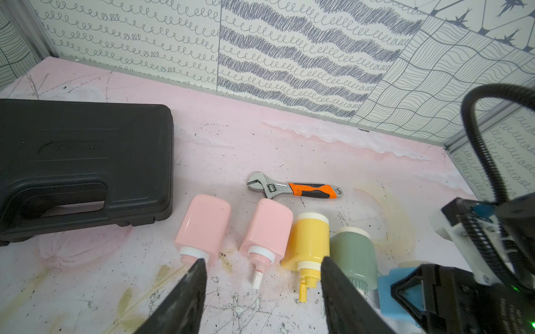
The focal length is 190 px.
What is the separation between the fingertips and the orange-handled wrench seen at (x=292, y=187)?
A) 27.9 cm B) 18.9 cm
A) 27.9 cm
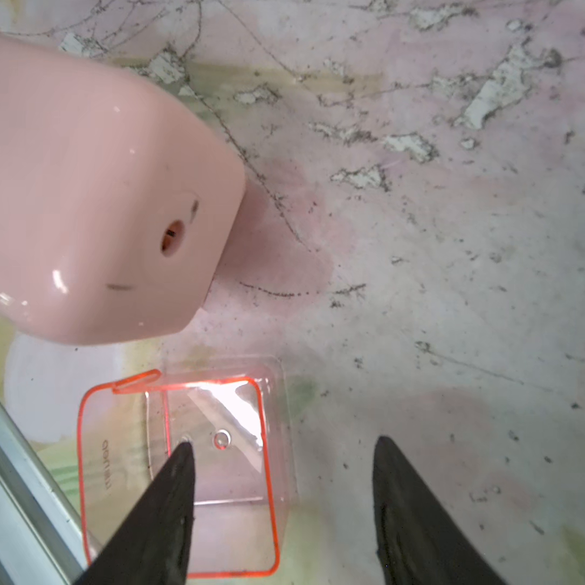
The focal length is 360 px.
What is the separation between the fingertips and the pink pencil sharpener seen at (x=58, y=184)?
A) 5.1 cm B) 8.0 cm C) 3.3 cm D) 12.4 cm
B) 8.0 cm
